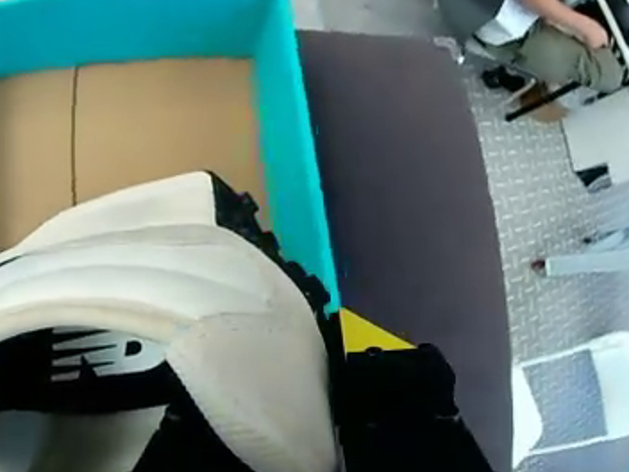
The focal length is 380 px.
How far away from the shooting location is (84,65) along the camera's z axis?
33.3 cm

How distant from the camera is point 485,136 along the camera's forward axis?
1.509 m

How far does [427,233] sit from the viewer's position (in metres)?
0.461

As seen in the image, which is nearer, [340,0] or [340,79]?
[340,79]

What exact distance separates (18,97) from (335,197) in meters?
0.392

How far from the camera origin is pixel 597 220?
1745mm

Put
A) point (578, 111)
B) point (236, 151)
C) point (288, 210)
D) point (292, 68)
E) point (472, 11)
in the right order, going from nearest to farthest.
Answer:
point (292, 68)
point (288, 210)
point (236, 151)
point (472, 11)
point (578, 111)

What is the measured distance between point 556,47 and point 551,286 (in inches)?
46.49

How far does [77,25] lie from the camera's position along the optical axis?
0.262 m

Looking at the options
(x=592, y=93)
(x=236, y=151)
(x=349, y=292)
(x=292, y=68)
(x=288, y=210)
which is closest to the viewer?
(x=292, y=68)

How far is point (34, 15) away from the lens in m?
0.222

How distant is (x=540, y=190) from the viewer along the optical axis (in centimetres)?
158.9

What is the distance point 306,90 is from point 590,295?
6.771ft

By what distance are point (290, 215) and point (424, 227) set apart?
0.678ft

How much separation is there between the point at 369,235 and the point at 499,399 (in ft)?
1.109

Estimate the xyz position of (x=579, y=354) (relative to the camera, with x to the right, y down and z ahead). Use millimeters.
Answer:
(1416, 713, 1605)

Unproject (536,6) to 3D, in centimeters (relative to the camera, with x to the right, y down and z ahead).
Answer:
(58.3, -56.2, 70.8)

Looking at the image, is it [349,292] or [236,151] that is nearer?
[236,151]

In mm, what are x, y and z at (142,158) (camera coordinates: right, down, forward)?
(-179, -76, 356)

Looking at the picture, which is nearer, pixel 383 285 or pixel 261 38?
pixel 261 38

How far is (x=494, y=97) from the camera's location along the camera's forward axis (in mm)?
1552

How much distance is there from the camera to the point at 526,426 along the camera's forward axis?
2.993 ft

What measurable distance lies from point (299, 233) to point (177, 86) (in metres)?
0.217
